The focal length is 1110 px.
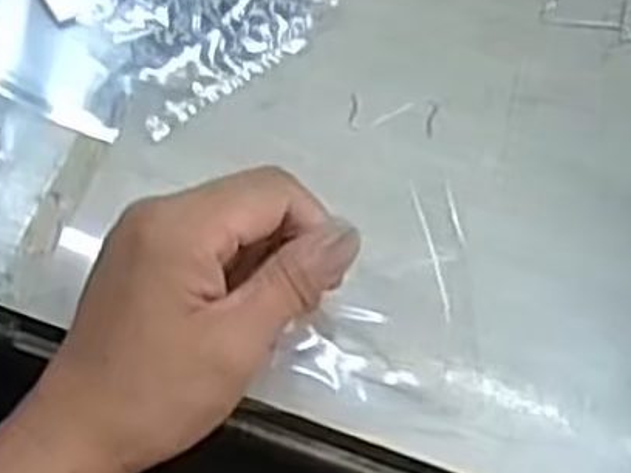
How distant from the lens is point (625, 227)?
42.5 centimetres

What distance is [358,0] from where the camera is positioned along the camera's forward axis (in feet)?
1.51

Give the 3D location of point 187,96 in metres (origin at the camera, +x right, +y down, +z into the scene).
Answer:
(-0.050, -0.054, 0.430)

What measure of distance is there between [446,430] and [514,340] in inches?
1.70

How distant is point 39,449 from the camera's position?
1.101ft

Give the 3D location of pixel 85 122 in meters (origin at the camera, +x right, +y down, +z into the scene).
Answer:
(-0.089, -0.043, 0.426)

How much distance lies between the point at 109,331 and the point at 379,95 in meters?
0.16

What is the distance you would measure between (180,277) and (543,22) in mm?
212

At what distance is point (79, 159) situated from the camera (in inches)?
16.54

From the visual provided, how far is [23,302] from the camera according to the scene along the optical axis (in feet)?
1.31

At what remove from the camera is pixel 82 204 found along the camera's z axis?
413 mm

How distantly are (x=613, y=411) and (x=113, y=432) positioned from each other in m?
0.18

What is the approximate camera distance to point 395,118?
0.44 metres

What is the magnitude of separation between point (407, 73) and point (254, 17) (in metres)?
0.07

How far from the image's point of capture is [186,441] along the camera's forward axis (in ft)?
1.13

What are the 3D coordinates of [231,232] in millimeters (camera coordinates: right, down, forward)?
(-26, -1, 345)

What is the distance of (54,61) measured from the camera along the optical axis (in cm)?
43.4

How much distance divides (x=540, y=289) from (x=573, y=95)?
87 mm
